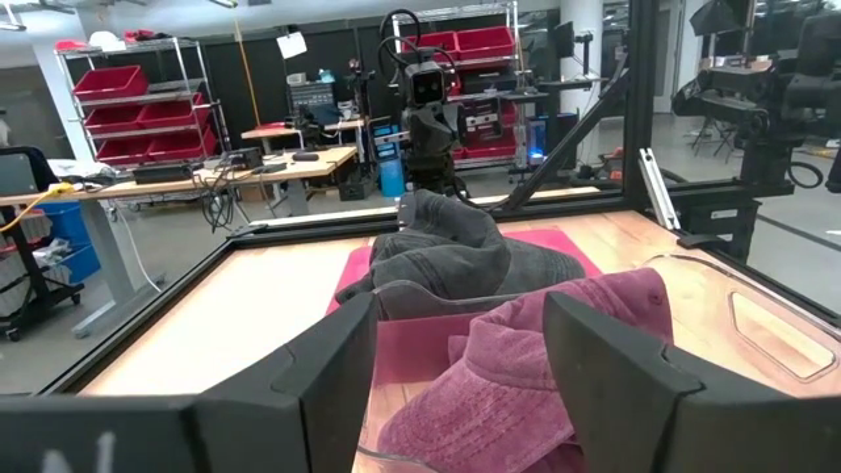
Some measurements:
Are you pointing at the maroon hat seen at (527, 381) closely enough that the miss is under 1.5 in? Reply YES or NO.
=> NO.
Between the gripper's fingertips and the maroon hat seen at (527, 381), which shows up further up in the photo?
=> The gripper's fingertips are further up in the photo.
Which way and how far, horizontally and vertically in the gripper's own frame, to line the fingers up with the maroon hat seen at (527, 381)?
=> It's 42 mm to the right and 85 mm down in the gripper's frame.
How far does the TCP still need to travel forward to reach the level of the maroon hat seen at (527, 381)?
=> The maroon hat seen at (527, 381): 82 mm.
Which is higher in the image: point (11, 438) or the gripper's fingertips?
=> The gripper's fingertips are higher in the image.
